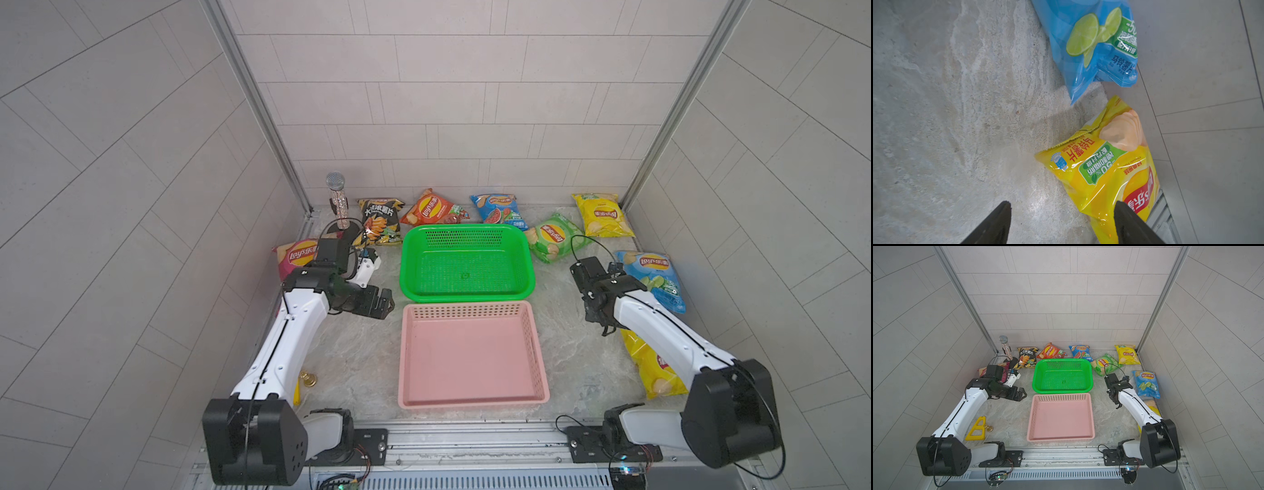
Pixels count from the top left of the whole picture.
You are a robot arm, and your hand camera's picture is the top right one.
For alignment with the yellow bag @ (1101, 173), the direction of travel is right.
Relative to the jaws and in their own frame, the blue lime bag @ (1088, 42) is three centimetres to the right, ten centimetres up and twelve centimetres forward.
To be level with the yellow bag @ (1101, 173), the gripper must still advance six centimetres.
